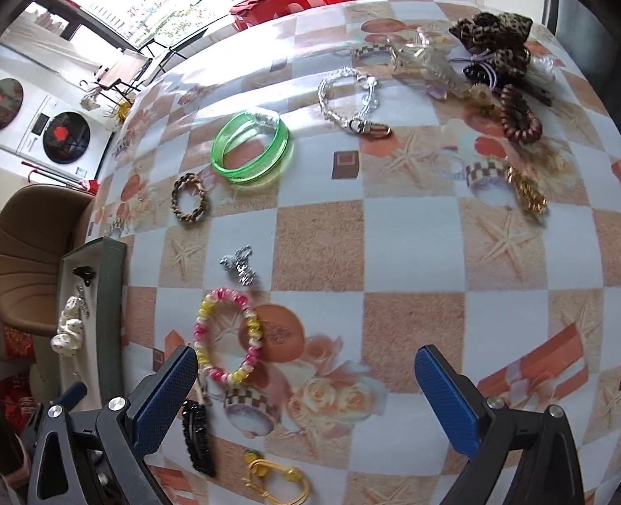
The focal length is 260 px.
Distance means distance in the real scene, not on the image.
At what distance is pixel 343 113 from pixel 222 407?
0.871 ft

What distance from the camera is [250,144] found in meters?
0.228

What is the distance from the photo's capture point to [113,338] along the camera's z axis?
229 millimetres

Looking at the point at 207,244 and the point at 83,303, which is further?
the point at 83,303

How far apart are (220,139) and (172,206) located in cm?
8.4

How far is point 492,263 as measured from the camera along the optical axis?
0.137m

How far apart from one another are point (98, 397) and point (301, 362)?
0.336 m

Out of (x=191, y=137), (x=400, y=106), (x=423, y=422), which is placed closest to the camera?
(x=423, y=422)

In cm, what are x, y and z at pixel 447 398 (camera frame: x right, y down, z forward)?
(4.9, 5.0, 7.1)

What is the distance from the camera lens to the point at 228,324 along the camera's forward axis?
189mm

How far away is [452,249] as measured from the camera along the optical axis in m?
0.149

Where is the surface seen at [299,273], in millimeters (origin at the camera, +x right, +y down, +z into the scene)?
(-7, 14, 180)

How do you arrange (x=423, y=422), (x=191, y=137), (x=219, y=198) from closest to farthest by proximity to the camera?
(x=423, y=422)
(x=219, y=198)
(x=191, y=137)

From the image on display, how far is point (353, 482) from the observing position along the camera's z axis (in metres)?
0.127

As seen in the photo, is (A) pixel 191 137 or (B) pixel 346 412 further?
(A) pixel 191 137

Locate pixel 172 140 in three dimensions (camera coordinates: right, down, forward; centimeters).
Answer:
(-17.8, -15.1, 28.3)

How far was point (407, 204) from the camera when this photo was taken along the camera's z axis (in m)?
0.165

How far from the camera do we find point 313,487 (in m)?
0.134

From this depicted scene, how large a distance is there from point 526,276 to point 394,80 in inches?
7.75

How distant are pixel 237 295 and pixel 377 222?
0.371ft

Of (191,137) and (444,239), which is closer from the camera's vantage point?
(444,239)

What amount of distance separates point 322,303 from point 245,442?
0.425ft

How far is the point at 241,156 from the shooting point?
0.228 metres
